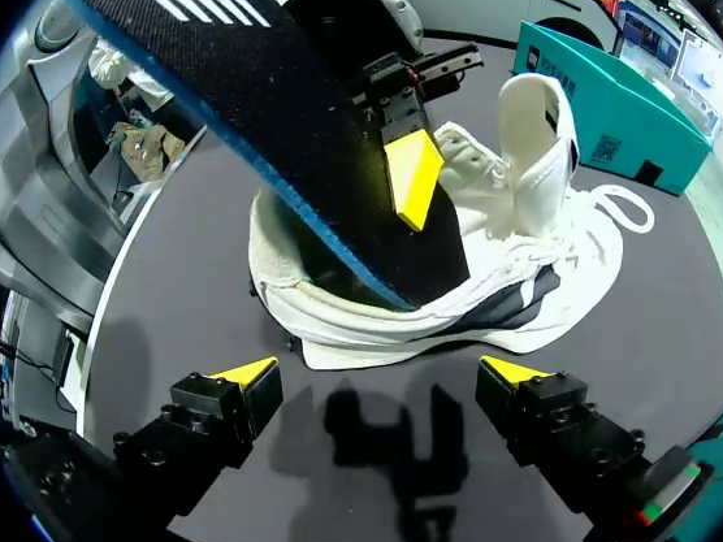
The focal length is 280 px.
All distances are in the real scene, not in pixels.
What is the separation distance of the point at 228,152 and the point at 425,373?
39.2 cm

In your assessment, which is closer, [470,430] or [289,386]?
[470,430]

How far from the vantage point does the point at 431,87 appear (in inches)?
5.44

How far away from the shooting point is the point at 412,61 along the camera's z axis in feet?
0.43

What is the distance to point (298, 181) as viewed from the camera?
0.07m

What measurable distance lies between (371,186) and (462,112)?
34.9cm

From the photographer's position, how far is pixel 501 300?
12.6 cm

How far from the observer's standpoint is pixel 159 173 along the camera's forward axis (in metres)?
1.19

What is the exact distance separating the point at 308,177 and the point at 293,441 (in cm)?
17.9

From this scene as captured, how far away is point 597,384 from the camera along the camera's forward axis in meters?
0.15

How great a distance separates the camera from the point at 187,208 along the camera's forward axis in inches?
11.98

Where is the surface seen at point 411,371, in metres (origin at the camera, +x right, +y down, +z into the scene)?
(0.035, 0.071, 0.184)

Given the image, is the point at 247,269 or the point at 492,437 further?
the point at 247,269

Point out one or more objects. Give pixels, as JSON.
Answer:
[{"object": "tongue", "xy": [536, 134]}]

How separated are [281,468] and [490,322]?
0.17m

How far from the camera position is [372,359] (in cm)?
17.8

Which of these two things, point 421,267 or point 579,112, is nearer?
point 421,267

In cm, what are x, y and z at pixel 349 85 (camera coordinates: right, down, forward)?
(-0.9, -11.3, 14.0)
